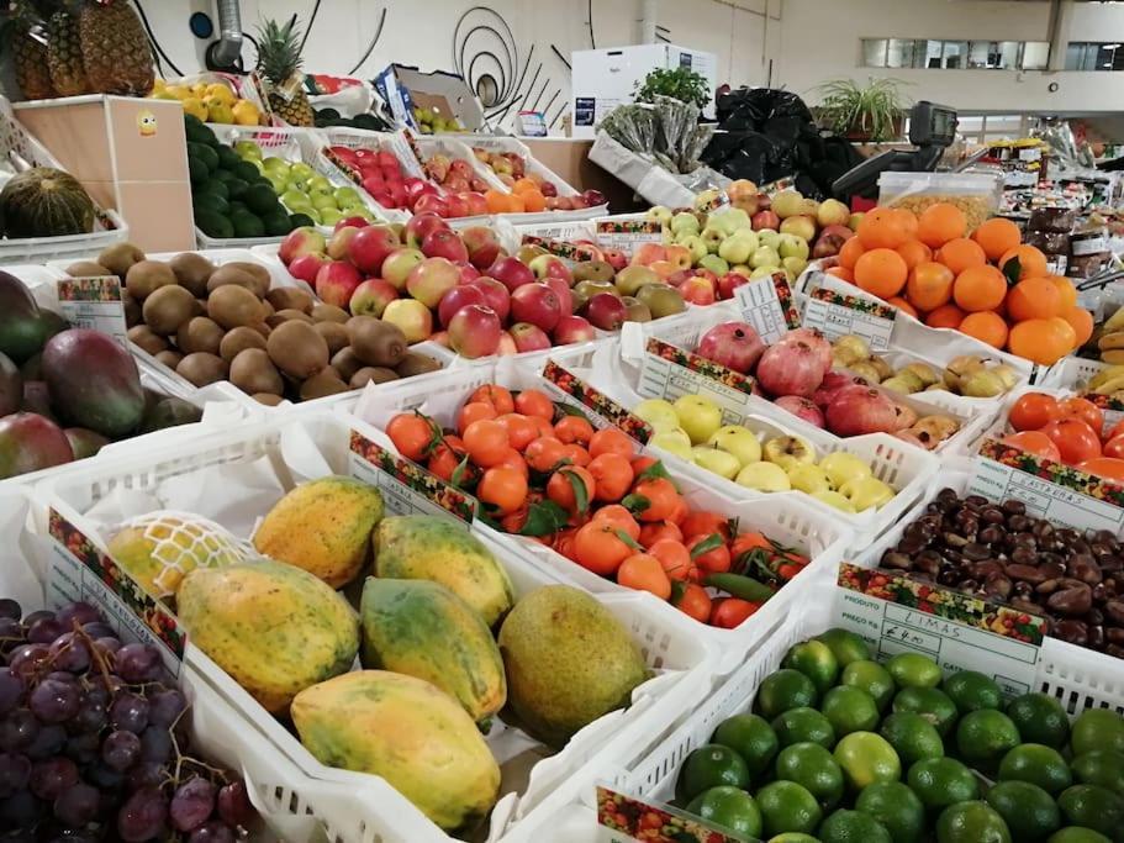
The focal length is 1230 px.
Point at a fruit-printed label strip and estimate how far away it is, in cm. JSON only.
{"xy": [939, 625], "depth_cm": 112.4}
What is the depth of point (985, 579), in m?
1.256
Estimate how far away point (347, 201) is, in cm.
280.3
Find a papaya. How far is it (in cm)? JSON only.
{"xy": [402, 742], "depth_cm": 90.0}
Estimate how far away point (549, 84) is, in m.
6.351
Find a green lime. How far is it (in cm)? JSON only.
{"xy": [942, 783], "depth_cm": 98.3}
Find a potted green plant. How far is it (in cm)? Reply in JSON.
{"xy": [864, 109], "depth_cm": 456.0}
